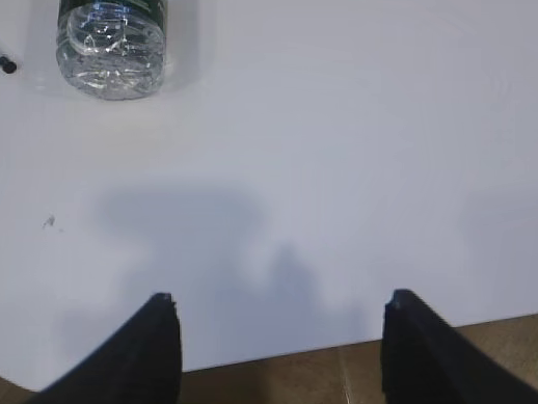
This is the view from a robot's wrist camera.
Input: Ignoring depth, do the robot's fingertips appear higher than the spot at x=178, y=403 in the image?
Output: yes
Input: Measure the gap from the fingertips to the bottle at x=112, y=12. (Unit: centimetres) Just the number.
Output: 22.9
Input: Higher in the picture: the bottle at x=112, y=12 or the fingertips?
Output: the bottle at x=112, y=12
